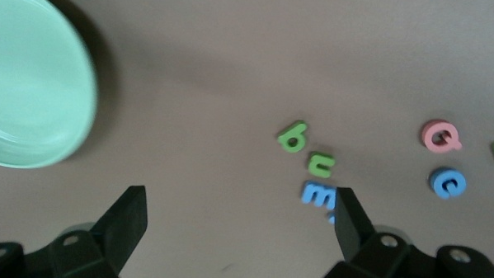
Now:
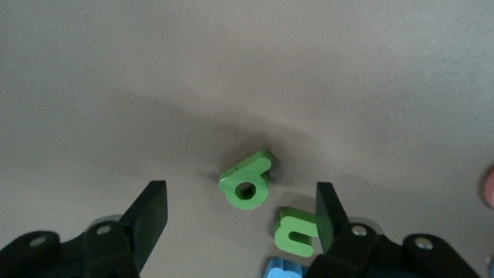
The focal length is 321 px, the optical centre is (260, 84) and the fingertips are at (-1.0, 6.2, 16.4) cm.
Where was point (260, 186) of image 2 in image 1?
[300, 139]
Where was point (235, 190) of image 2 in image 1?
[286, 142]
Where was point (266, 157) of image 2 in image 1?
[304, 123]
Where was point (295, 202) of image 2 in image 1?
[320, 147]
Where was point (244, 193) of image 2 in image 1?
[291, 143]
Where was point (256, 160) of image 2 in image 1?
[298, 125]
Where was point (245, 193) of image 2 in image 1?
[292, 143]
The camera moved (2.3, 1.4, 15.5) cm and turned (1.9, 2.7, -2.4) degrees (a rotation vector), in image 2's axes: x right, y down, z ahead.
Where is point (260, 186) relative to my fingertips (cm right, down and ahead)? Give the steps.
Match in image 1: (300, 139)
Lens distortion: small
Without the rotation = (300, 139) rotated by (-1.9, -2.7, 2.4) degrees = (282, 151)
Disparity in y = 151 - 186 = -35 px
Pixels from centre = 151 - 84 = 67 px
Depth = (focal length * move down - pixels from centre * move ahead) / disparity = (321 * 1.4 - 67 * 15.5) / (-35) = (449.4 - 1038.5) / (-35) = -589.1 / (-35) = 16.8 cm
Right of the camera = (x - centre x) * depth / focal length = (260 - 260) * 16.8 / 321 = 0.0 cm
Down from the camera = (y - centre y) * depth / focal length = (186 - 84) * 16.8 / 321 = 5.3 cm
Offset = (right, down, depth) - fingertips = (0.0, 5.3, 16.8) - (-1.0, 6.2, 16.4) = (1.0, -0.9, 0.4) cm
If I closed now, would that point be between the fingertips? maybe
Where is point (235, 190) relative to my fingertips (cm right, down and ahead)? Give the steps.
Match in image 1: (286, 142)
Lens distortion: small
Without the rotation = (286, 142) rotated by (-1.9, -2.7, 2.4) degrees = (268, 154)
Disparity in y = 154 - 190 = -36 px
Pixels from centre = 154 - 84 = 70 px
Depth = (focal length * move down - pixels from centre * move ahead) / disparity = (321 * 1.4 - 70 * 15.5) / (-36) = (449.4 - 1085) / (-36) = -635.6 / (-36) = 17.7 cm
Right of the camera = (x - centre x) * depth / focal length = (235 - 260) * 17.7 / 321 = -1.4 cm
Down from the camera = (y - centre y) * depth / focal length = (190 - 84) * 17.7 / 321 = 5.8 cm
Offset = (right, down, depth) - fingertips = (-1.4, 5.8, 17.7) - (-1.0, 6.2, 16.4) = (-0.4, -0.4, 1.3) cm
If I closed now, would that point be between the fingertips? maybe
